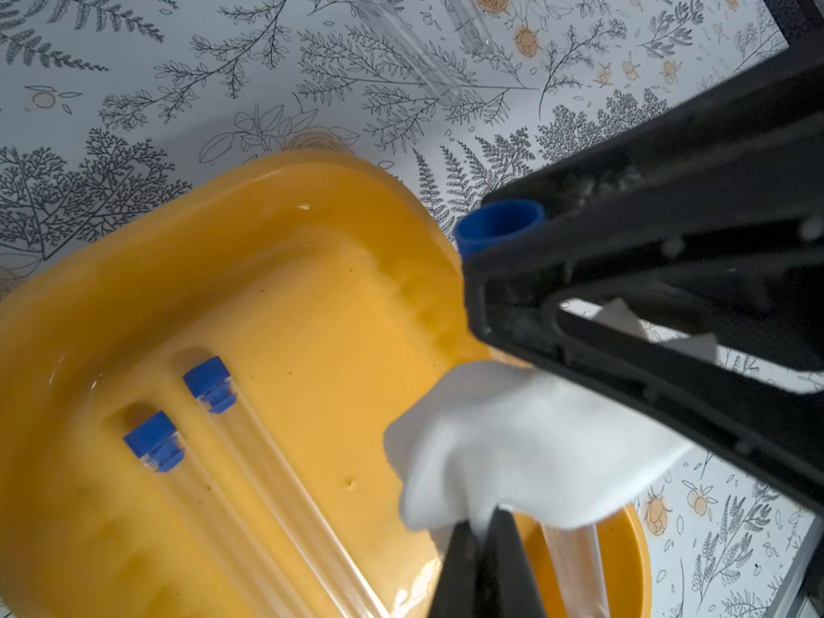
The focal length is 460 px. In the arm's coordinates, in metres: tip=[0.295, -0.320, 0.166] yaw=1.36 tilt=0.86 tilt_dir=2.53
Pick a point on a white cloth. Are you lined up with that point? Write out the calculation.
White cloth: pixel (526, 437)
Where the gripper would land, going straight down: (353, 471)
Error right in the image: about 0.005 m
Error up in the image: about 0.018 m
Image right, in the arm's axes = (cos(yaw), sin(yaw)) = (cos(1.36), sin(1.36)) = (0.209, 0.978)
Image up, in the arm's axes = (-sin(yaw), cos(yaw)) = (-0.978, 0.209)
Move = error right * image right + error up * image up = 0.005 * (0.209, 0.978) + 0.018 * (-0.978, 0.209) = (-0.017, 0.009) m
Target = tip + move = (0.295, -0.320) + (-0.017, 0.009) = (0.278, -0.311) m
Length of the move = sqrt((-0.017)^2 + 0.009^2) = 0.019 m
Lined up (within 0.02 m)? 0.019 < 0.02, so yes
